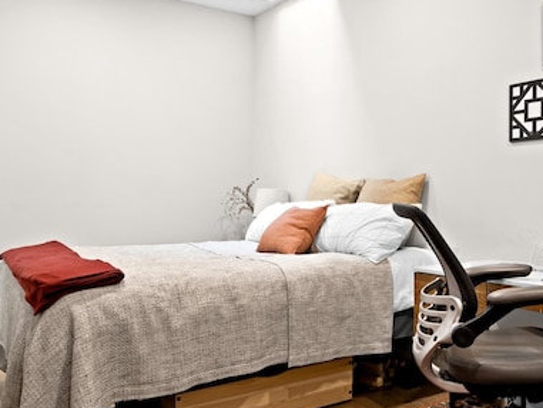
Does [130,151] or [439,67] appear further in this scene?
[130,151]

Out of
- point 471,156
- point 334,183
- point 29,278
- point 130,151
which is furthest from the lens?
point 130,151

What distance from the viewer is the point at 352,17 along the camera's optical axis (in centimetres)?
402

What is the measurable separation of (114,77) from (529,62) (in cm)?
336

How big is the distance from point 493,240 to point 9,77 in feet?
12.2

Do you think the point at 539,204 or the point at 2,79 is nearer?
the point at 539,204

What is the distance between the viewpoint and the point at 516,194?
276 centimetres

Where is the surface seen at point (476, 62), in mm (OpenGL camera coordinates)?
(1180, 818, -3009)

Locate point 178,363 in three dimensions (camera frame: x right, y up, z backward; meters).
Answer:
(-0.38, -0.66, -2.34)

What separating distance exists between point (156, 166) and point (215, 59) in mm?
1161

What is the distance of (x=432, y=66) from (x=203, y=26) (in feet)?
8.38

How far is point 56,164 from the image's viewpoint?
179 inches

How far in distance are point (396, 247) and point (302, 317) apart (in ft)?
2.42

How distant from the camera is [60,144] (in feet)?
15.0

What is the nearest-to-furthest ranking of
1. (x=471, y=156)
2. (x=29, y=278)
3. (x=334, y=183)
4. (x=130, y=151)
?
1. (x=29, y=278)
2. (x=471, y=156)
3. (x=334, y=183)
4. (x=130, y=151)

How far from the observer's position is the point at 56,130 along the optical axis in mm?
4549

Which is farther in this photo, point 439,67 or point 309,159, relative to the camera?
point 309,159

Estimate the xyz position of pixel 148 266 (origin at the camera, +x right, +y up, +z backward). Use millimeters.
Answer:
(-577, -297, -2710)

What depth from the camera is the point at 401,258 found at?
3024mm

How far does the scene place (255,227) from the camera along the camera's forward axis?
4016 mm

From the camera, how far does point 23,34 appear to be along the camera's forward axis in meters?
4.45

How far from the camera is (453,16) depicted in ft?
10.4

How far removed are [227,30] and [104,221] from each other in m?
2.09
